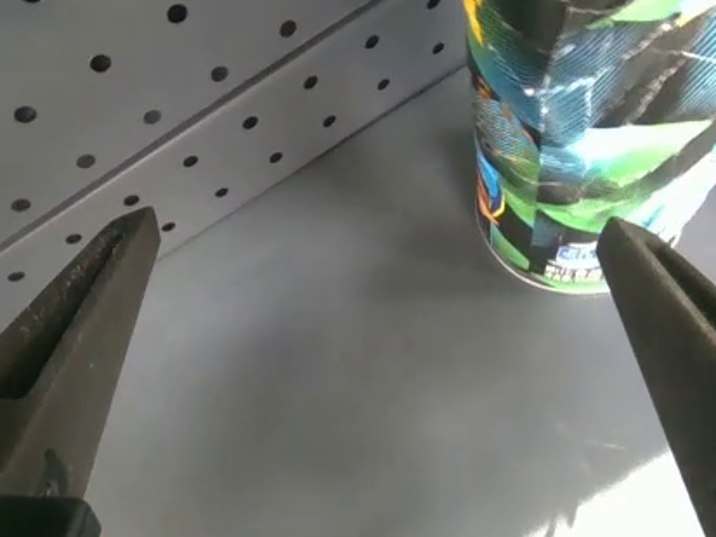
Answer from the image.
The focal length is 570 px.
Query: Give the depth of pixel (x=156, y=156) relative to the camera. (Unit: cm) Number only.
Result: 18.6
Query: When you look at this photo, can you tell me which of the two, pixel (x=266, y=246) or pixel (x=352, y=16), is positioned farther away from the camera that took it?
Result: pixel (x=266, y=246)
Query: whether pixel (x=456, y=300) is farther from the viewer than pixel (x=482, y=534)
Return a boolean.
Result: True
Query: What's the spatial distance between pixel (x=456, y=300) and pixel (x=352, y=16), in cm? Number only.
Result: 10.3
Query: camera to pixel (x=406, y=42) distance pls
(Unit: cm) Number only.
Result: 20.5
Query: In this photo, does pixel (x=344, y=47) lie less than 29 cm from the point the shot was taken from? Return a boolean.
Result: True
